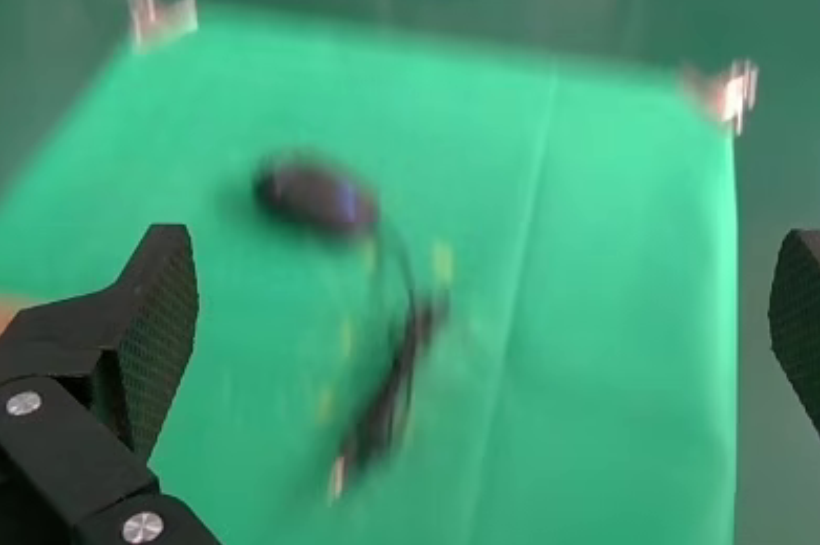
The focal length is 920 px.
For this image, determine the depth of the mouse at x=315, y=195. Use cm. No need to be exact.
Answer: ~69 centimetres
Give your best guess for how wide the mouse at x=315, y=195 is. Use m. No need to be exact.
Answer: ~0.06 metres
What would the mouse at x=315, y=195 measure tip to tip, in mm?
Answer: ~101 millimetres
